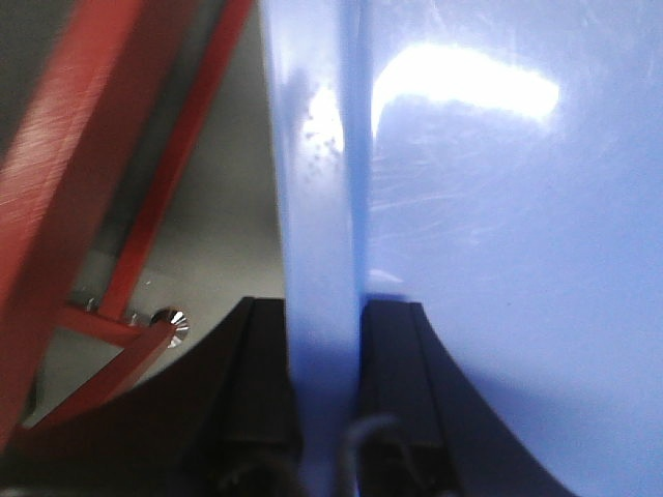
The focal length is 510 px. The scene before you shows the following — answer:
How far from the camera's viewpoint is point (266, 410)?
0.268ft

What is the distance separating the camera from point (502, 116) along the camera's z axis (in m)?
0.120

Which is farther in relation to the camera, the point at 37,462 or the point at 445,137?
the point at 445,137

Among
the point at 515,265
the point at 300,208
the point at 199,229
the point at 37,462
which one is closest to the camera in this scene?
the point at 37,462

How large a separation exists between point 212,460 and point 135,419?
0.013 metres

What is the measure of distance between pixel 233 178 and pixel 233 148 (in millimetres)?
70

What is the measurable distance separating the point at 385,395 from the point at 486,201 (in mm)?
62

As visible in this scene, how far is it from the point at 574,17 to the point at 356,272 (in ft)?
0.262

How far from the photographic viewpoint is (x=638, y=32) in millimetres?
121

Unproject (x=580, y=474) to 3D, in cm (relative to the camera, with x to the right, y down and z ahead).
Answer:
(7.5, 7.2, 14.9)

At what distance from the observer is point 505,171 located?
12.3 cm

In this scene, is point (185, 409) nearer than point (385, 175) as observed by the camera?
Yes

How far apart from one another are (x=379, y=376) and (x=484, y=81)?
0.073 metres

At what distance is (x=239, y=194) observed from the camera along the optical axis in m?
0.971

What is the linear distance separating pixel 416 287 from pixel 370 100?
4.8cm

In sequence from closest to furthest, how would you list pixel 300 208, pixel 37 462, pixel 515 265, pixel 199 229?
1. pixel 37 462
2. pixel 300 208
3. pixel 515 265
4. pixel 199 229

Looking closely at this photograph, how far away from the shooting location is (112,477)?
5.8 cm

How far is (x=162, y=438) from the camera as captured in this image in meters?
0.066

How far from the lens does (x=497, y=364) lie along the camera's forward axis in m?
0.136

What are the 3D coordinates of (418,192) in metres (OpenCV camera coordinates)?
(0.024, -0.008, 0.125)

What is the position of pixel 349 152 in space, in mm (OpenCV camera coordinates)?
(5, -13, 90)

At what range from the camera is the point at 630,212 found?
0.426 ft

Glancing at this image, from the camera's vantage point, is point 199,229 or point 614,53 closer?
point 614,53
